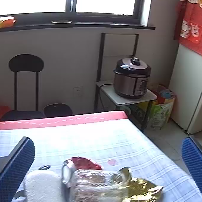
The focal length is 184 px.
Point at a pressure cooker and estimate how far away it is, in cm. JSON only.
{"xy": [132, 78], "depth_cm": 130.1}
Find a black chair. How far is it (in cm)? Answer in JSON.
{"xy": [26, 63], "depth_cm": 107.9}
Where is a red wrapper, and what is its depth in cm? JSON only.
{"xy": [86, 161], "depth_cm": 42.8}
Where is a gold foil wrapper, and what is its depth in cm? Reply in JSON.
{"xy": [143, 194], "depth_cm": 39.4}
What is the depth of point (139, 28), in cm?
156.3
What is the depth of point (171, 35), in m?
1.768
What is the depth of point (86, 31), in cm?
136.4
